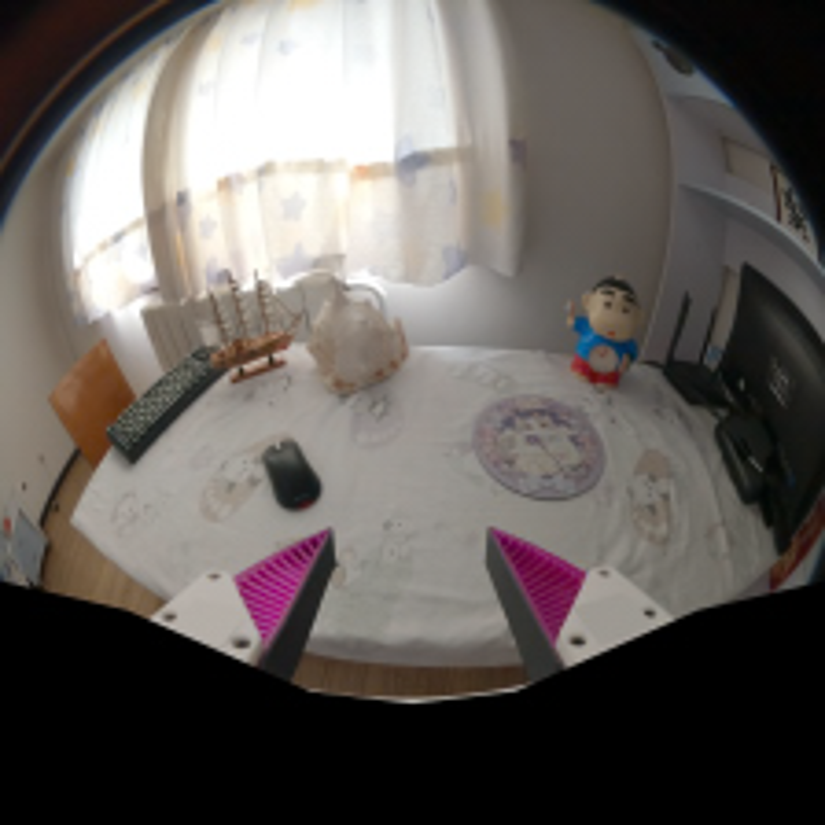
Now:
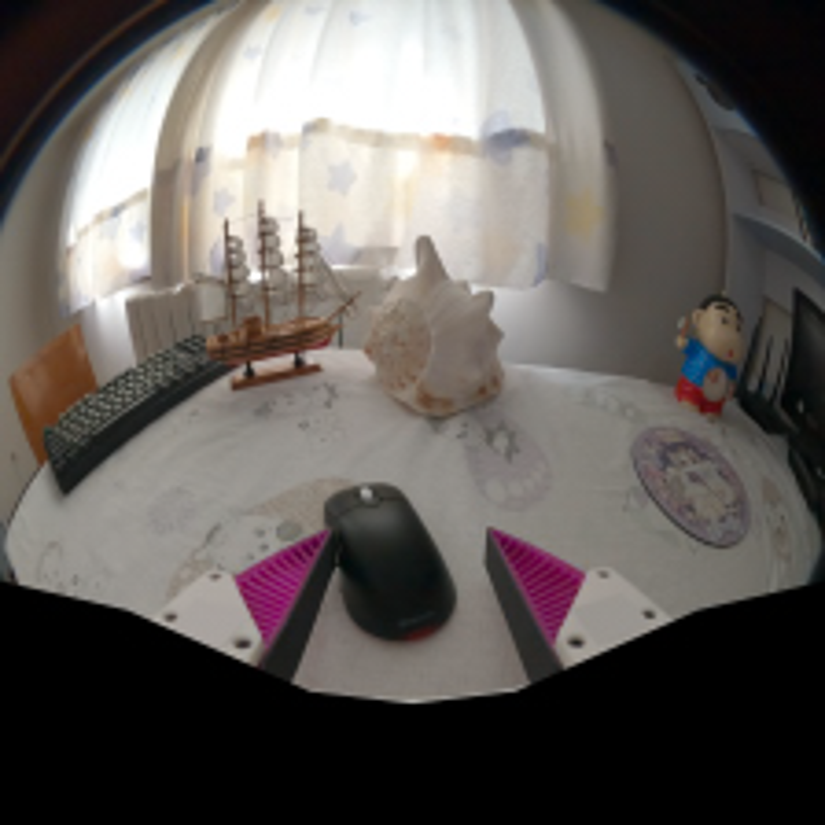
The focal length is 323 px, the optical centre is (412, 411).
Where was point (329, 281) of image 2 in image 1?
[282, 308]
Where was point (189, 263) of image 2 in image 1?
[190, 282]
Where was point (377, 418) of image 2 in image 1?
[311, 396]
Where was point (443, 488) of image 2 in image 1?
[334, 437]
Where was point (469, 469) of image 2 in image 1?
[352, 426]
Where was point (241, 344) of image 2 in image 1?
[233, 356]
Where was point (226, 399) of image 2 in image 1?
[228, 390]
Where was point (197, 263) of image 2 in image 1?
[196, 281]
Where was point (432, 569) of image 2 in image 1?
[305, 472]
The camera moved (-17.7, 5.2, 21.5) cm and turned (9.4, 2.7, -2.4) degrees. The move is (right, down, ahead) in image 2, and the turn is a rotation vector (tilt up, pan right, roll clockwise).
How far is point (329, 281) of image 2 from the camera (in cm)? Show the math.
In image 1: (282, 308)
Lens distortion: too large to triangulate
Estimated depth ≈ 40.0 cm
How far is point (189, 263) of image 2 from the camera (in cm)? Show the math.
In image 1: (190, 282)
Lens distortion: too large to triangulate
Estimated depth ≈ 56.3 cm
